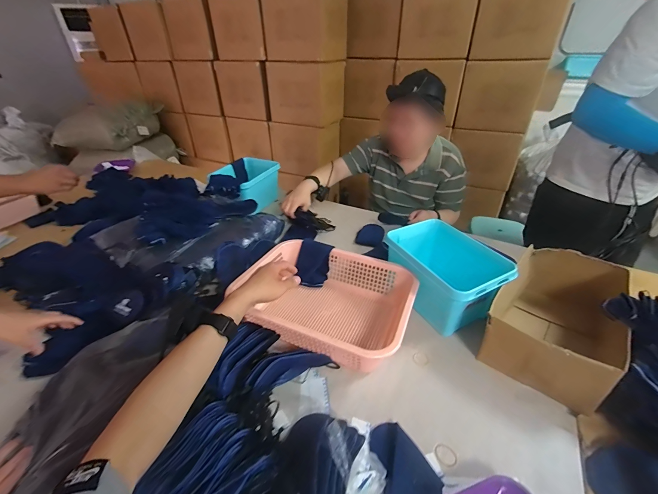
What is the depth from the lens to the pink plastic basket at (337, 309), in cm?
70.2
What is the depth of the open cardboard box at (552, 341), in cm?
64.3
